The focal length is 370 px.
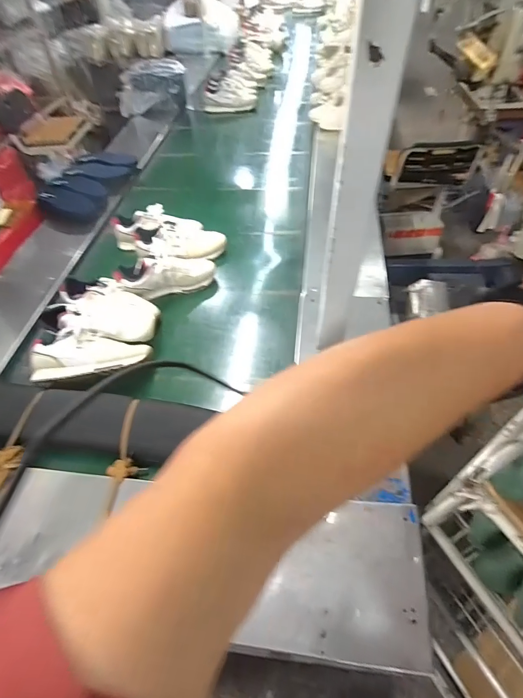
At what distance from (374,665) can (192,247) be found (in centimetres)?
105.6

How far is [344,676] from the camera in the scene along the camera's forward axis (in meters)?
1.058

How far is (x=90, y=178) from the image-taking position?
1.406 m

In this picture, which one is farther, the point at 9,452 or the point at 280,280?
the point at 280,280

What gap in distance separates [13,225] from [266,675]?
68.27 inches

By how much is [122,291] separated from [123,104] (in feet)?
5.166

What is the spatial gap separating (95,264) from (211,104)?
1241mm

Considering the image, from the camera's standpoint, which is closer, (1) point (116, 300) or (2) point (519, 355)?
(2) point (519, 355)

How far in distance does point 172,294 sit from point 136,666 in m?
1.105

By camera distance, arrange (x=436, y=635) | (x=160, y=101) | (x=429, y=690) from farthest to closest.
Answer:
(x=160, y=101)
(x=429, y=690)
(x=436, y=635)

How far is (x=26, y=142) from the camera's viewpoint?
2.240 m

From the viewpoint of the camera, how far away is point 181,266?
1.100 m

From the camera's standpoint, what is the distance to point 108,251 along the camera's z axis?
50.31 inches

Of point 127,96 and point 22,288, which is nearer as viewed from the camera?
point 22,288

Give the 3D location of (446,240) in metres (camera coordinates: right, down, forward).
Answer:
(1.120, -0.658, 2.235)

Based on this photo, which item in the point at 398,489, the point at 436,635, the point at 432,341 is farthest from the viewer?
the point at 436,635

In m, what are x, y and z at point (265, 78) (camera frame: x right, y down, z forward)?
(0.022, -1.613, 2.204)

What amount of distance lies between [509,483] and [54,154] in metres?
2.725

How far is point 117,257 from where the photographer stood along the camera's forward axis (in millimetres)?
1271

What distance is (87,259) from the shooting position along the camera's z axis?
1257mm

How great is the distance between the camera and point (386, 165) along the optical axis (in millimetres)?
1817

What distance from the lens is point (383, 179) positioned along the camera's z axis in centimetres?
183.7

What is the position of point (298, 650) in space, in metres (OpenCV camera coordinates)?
(0.057, 0.464, 0.568)
